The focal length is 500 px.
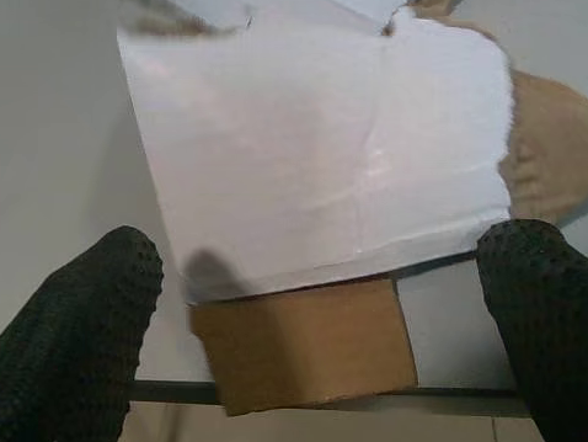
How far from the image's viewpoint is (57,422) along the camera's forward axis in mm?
60

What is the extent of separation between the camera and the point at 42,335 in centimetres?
6.3

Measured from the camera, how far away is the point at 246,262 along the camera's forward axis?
109 millimetres

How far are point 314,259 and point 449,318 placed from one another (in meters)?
0.031

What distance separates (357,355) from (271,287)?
23mm

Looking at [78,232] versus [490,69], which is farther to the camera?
[78,232]

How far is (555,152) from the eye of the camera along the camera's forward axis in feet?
0.340

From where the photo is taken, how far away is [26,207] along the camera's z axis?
18.4 centimetres

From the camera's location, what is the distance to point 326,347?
10.0cm

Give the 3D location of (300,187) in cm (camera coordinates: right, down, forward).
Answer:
(0.1, -0.7, 11.2)

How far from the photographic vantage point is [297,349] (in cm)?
10.2

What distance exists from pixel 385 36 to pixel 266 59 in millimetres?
30

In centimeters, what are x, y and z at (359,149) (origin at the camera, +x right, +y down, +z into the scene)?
(1.5, -1.6, 11.3)

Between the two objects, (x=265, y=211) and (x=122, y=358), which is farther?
(x=265, y=211)

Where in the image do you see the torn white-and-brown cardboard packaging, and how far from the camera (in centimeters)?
[317, 171], 11.3 centimeters

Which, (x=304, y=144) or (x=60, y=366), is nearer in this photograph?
(x=60, y=366)

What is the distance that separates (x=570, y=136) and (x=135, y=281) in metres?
0.090

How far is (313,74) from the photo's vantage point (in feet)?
0.396
